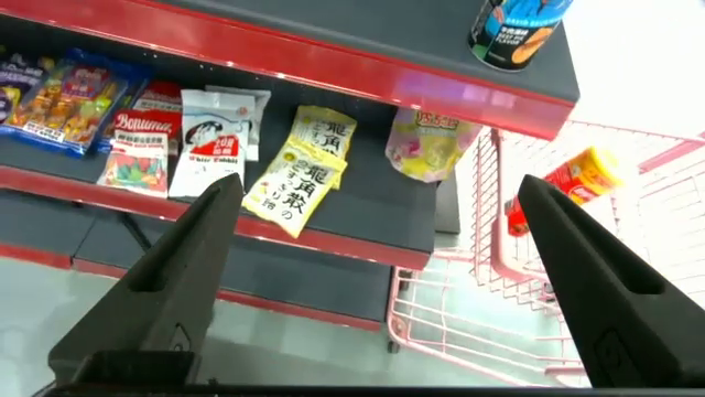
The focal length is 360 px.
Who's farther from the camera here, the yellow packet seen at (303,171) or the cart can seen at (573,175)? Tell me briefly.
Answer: Looks like the yellow packet.
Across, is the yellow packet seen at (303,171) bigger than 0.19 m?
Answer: no
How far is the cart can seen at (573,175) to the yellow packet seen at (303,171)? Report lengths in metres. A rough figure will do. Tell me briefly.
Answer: 0.45 m
